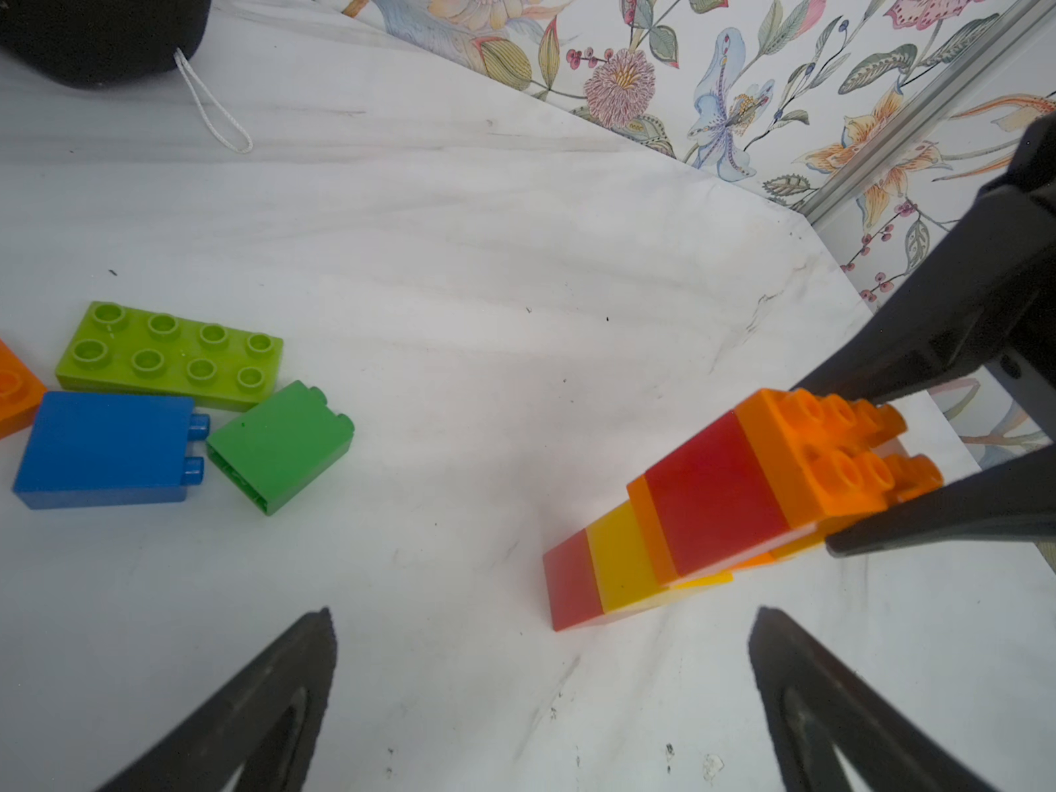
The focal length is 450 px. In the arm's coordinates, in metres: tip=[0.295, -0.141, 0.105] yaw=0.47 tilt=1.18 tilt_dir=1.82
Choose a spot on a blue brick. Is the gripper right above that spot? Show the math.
Blue brick: at (104, 455)
Where the gripper would land: (421, 683)
Offset right in the image ≈ -0.115 m
Offset up in the image ≈ 0.050 m
Image right, in the arm's axes = (cos(yaw), sin(yaw)) = (cos(0.47), sin(0.47)) = (0.892, 0.453)
Image up, in the arm's axes = (-sin(yaw), cos(yaw)) = (-0.453, 0.892)
Move = offset right × image right + offset up × image up = -0.115 × (0.892, 0.453) + 0.050 × (-0.453, 0.892) = (-0.125, -0.007) m
Target = tip + move = (0.295, -0.141) + (-0.125, -0.007) = (0.170, -0.148) m
Distance to move = √((-0.125)² + (-0.007)²) = 0.125 m
Lined up (within 0.02 m)? 0.125 ≥ 0.02, so no
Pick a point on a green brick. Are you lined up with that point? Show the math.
Green brick: at (135, 350)
Where the gripper would land: (421, 683)
Offset right in the image ≈ -0.126 m
Offset up in the image ≈ 0.091 m
Image right, in the arm's axes = (cos(yaw), sin(yaw)) = (cos(0.47), sin(0.47)) = (0.892, 0.453)
Image up, in the arm's axes = (-sin(yaw), cos(yaw)) = (-0.453, 0.892)
Move = offset right × image right + offset up × image up = -0.126 × (0.892, 0.453) + 0.091 × (-0.453, 0.892) = (-0.154, 0.024) m
Target = tip + move = (0.295, -0.141) + (-0.154, 0.024) = (0.141, -0.117) m
Distance to move = √((-0.154)² + 0.024²) = 0.156 m
Lined up (within 0.02 m)? 0.156 ≥ 0.02, so no
